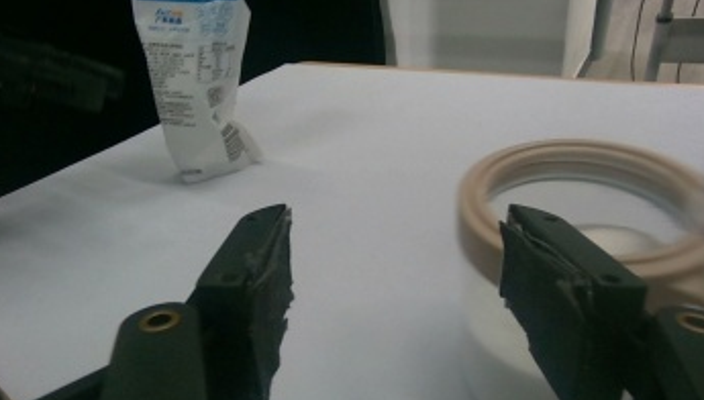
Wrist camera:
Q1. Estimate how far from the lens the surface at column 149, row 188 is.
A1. about 0.389 m

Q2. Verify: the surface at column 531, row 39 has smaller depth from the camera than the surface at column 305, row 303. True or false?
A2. false

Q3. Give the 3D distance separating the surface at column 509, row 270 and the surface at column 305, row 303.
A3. about 0.173 m

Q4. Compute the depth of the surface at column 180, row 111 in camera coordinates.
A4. about 0.357 m

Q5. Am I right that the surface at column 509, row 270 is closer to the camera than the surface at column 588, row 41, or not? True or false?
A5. true

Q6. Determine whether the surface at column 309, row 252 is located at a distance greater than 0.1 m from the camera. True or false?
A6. true

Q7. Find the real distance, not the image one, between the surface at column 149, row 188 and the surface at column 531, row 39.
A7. about 1.576 m

